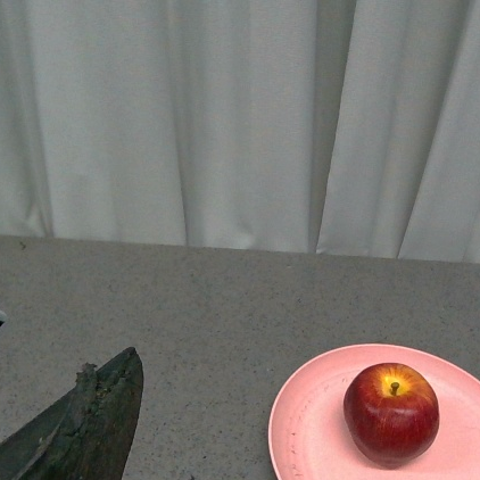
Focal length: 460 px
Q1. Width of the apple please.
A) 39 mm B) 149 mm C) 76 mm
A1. C) 76 mm

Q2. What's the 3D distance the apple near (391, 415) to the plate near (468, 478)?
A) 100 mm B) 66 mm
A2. A) 100 mm

